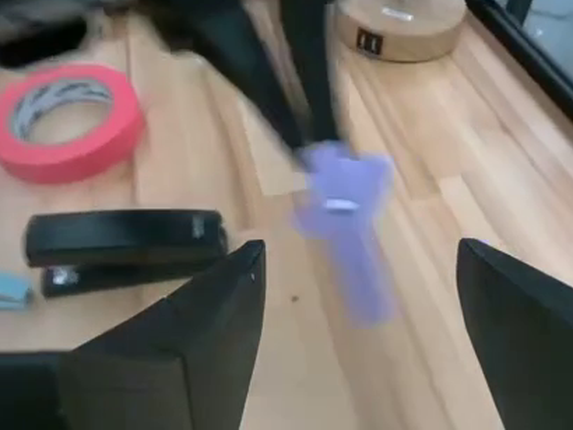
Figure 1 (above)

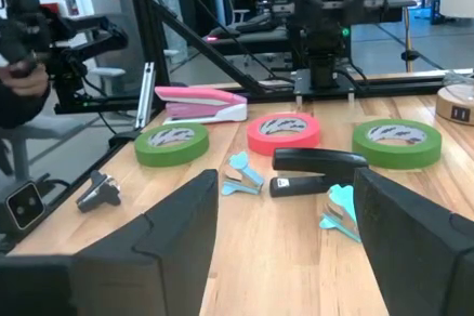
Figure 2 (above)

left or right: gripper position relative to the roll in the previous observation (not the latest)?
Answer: Right.
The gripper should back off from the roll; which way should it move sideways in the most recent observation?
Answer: Left.
